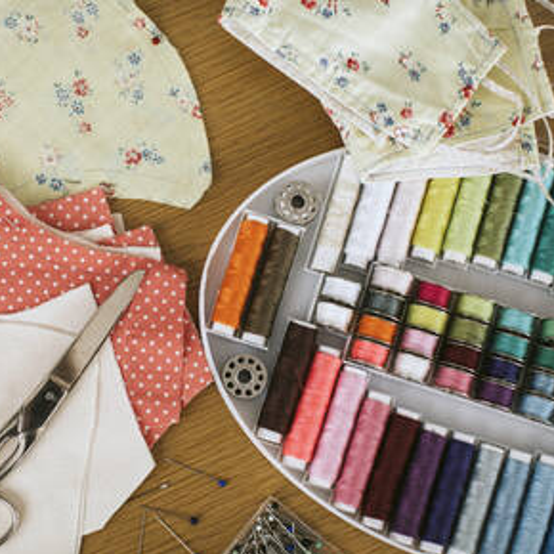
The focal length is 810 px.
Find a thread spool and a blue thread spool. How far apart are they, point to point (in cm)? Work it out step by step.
Thread spool: pixel (312, 409), depth: about 35.3 cm
Blue thread spool: pixel (505, 511), depth: about 35.8 cm
Difference in the image plane: about 9.8 cm
Depth difference = 35.8 - 35.3 = 0.5 cm
Distance = sqrt(difference in the image plane^2 + depth difference^2) = sqrt(9.8^2 + 0.5^2) = 9.8 cm
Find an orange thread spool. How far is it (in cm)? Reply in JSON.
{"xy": [239, 276], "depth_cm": 35.5}
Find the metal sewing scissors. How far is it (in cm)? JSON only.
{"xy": [23, 426], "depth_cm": 34.1}
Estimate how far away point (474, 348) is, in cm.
35.3
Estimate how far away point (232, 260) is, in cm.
35.6
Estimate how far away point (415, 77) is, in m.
0.342
